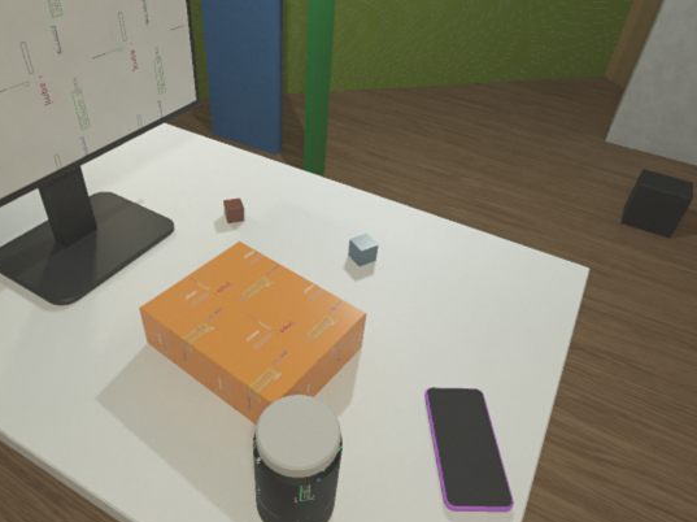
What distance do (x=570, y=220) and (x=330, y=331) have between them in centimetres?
205.9

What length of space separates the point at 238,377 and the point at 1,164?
0.379 metres

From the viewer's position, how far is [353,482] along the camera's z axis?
0.553m

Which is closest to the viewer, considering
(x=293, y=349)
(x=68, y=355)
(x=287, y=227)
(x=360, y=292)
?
(x=293, y=349)

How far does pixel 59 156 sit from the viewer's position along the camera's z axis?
0.689m

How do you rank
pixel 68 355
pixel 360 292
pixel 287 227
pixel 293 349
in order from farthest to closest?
1. pixel 287 227
2. pixel 360 292
3. pixel 68 355
4. pixel 293 349

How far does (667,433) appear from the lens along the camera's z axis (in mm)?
1620

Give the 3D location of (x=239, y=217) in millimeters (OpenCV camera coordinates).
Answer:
(-172, -69, 857)

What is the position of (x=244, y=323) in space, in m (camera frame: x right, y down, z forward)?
(-0.118, 0.072, 0.617)

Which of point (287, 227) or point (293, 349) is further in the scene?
point (287, 227)

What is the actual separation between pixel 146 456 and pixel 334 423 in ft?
0.740

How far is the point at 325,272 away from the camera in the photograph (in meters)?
0.790

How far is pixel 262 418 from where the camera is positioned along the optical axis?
45.6 cm

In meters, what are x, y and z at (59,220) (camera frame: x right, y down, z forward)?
(-0.399, -0.056, 0.738)

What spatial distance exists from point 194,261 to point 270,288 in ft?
0.586

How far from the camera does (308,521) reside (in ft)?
1.580

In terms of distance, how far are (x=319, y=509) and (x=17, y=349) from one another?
0.419 m

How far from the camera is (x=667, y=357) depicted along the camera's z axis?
6.054ft

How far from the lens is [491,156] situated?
2.792m

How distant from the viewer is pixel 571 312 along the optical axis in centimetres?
77.0

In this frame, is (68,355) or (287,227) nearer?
(68,355)

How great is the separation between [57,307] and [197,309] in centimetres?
21.4
